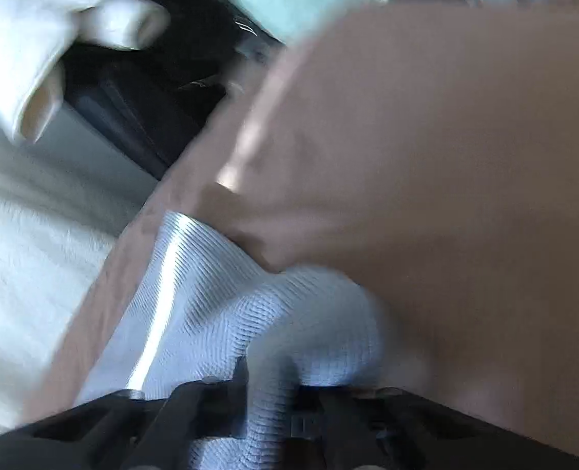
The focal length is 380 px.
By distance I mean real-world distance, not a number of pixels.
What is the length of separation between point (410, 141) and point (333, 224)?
0.060 metres

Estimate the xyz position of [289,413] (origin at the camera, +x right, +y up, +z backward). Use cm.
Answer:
(0.1, -4.6, -9.4)

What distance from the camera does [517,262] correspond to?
0.121 meters

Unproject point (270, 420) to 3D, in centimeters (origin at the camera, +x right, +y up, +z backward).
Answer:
(-0.4, -4.8, -9.3)

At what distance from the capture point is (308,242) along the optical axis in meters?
0.202

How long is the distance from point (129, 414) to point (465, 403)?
99 millimetres

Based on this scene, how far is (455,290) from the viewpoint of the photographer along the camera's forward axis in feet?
0.436

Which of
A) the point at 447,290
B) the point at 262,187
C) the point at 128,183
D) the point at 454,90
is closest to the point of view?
the point at 447,290

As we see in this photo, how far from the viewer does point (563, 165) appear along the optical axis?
125 millimetres

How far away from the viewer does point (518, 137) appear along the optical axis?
0.146 metres

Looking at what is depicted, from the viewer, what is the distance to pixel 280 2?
2.228 feet

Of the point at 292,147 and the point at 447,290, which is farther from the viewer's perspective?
the point at 292,147

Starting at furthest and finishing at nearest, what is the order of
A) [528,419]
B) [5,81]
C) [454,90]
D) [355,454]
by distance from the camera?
[5,81] > [454,90] > [528,419] > [355,454]

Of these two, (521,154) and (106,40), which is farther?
(106,40)

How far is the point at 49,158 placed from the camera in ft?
2.222

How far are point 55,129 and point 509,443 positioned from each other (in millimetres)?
881

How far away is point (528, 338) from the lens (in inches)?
4.14

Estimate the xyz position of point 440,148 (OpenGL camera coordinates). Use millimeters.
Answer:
(72, 43, -175)

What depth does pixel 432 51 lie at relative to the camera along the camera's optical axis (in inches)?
8.68

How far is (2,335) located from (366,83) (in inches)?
29.68

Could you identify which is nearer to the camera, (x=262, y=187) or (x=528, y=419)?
(x=528, y=419)

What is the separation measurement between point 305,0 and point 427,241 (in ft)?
2.342

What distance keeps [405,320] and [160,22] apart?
25.25 inches
